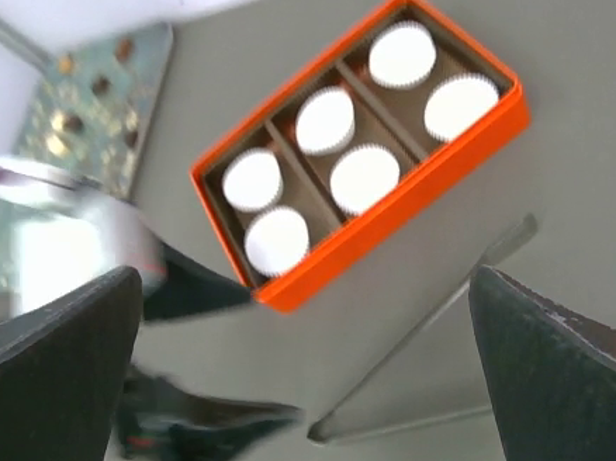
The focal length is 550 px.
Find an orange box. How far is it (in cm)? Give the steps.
Position in the image: (388, 115)
Edge pixels: (224, 247), (480, 45)
Apparent size = √((480 - 224)² + (247 - 45)²) = 326 px
True size ≈ 32.5 cm
Distance = focal length × true size / apparent size = 550 × 32.5 / 326 = 54.8 cm
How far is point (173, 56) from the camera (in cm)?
84.9
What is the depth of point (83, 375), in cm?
11.1
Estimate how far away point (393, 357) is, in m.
0.493
